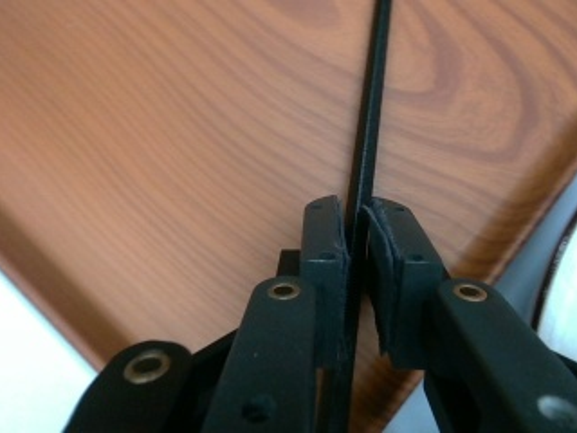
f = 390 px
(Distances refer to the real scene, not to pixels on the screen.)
How far is the spot at pixel (x=195, y=27) away from the spot at pixel (x=366, y=210)? Answer: ~8.6 cm
In the actual world, the spot at pixel (x=148, y=80) is how far from the spot at pixel (x=100, y=98)? Answer: ~1.6 cm
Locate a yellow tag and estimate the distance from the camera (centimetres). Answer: Not in view
Give the pixel coordinates of the stick. Answer: (x=374, y=109)
